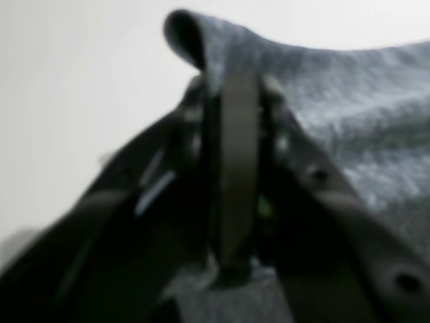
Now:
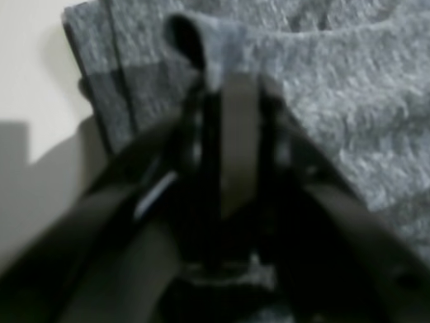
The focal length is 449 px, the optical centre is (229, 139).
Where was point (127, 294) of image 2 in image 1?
on the gripper
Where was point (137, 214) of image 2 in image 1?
on the gripper
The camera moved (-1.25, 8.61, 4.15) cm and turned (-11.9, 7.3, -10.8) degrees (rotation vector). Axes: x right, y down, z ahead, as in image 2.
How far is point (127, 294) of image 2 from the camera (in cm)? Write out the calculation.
Same point in image 1: it moves with the camera, so can't triangulate
Depth by eye ≈ 7.8 cm
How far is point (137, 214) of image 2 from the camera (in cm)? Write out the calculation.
Same point in image 1: it moves with the camera, so can't triangulate
Depth by eye ≈ 7.9 cm
